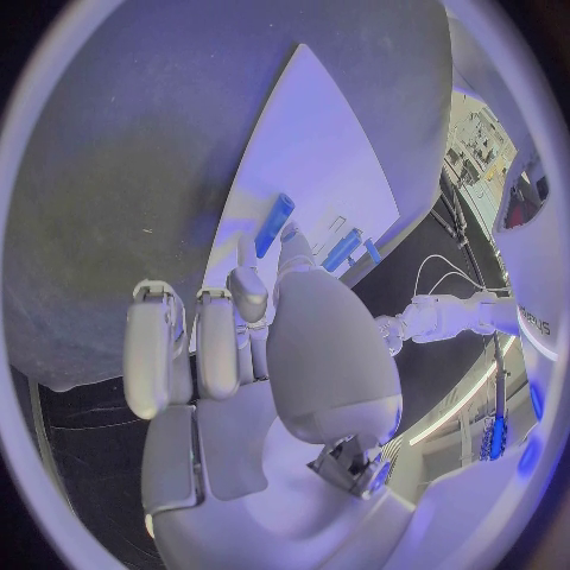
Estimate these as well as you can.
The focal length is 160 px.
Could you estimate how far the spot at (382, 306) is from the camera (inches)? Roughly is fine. about 26 inches
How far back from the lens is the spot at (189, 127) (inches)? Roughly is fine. about 2 inches
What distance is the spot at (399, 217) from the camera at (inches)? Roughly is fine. about 12 inches
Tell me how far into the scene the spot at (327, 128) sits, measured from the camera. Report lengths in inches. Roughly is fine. about 3 inches
